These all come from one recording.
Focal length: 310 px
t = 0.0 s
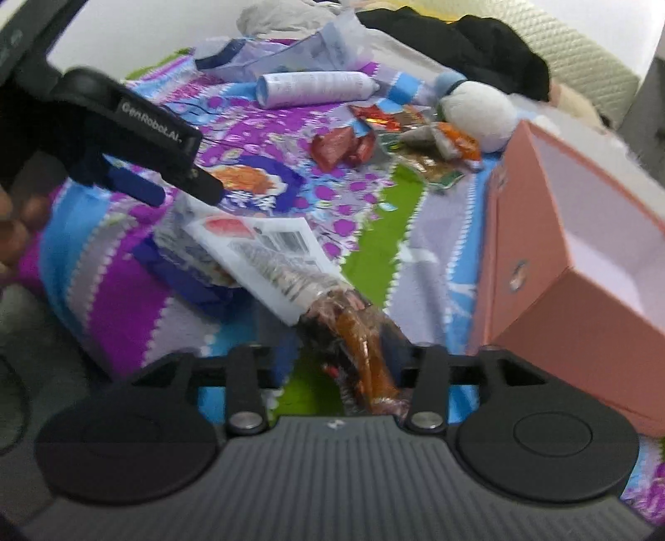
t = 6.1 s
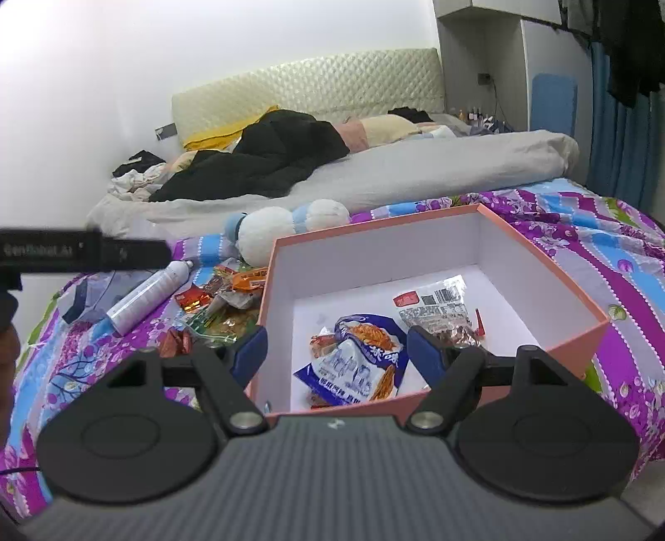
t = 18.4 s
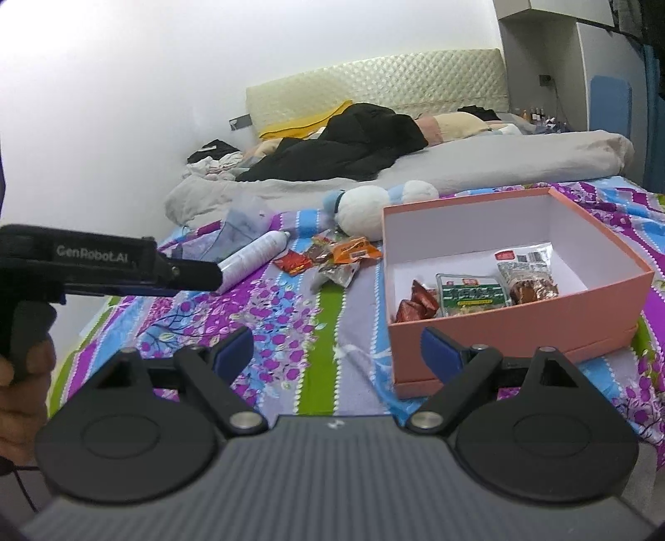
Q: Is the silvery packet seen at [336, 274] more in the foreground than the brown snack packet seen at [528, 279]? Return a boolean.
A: false
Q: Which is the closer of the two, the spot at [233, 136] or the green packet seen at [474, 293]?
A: the green packet seen at [474, 293]
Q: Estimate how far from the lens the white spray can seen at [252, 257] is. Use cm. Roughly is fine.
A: 66 centimetres
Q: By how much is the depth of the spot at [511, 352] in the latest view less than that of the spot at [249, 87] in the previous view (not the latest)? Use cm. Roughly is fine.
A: 142 centimetres
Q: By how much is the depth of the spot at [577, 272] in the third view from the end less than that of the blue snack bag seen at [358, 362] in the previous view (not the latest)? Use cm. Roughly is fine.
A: 20 centimetres
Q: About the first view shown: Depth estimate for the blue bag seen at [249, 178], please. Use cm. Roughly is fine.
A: 27 centimetres
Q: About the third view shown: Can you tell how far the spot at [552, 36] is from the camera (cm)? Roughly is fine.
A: 130 centimetres
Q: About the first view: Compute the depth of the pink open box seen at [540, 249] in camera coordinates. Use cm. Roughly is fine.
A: 17 centimetres
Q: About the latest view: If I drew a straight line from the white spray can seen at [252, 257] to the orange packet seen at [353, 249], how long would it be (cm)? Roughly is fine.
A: 23 centimetres
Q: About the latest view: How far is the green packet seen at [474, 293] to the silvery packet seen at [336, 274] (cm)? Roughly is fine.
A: 24 centimetres
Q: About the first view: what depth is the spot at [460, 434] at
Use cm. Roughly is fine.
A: 5 centimetres
